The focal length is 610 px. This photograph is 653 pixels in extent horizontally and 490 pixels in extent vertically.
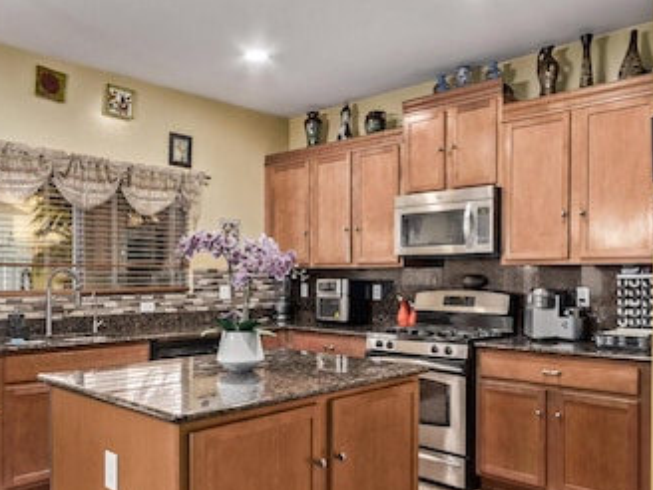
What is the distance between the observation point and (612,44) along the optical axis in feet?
12.3

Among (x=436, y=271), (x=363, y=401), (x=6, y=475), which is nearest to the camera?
(x=363, y=401)

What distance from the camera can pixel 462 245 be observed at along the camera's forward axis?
406cm

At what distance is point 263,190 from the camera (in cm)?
547

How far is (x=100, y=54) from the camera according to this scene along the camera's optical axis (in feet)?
13.1

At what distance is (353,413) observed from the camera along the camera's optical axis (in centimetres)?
225

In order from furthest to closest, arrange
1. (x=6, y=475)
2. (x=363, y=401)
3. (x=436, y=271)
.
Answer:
(x=436, y=271), (x=6, y=475), (x=363, y=401)

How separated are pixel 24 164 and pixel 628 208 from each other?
11.9 ft

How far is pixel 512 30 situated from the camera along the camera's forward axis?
12.2 feet

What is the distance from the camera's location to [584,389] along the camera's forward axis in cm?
324

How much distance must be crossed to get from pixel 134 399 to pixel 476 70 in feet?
11.2

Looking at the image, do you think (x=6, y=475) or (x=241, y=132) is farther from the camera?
(x=241, y=132)

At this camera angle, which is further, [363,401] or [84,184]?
[84,184]

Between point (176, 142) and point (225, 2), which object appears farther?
point (176, 142)

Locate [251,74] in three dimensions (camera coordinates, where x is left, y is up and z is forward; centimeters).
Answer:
(54, 121, 443)

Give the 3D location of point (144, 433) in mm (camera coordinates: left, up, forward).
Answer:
(540, -558, 1768)

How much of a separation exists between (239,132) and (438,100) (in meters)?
1.82

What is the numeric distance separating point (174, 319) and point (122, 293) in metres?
0.46

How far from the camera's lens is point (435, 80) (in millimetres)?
4633

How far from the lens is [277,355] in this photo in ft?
9.21

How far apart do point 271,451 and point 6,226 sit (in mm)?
2789

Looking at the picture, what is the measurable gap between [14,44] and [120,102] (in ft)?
2.57

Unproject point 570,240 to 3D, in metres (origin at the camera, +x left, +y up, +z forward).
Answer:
(-1.43, 0.02, 3.66)
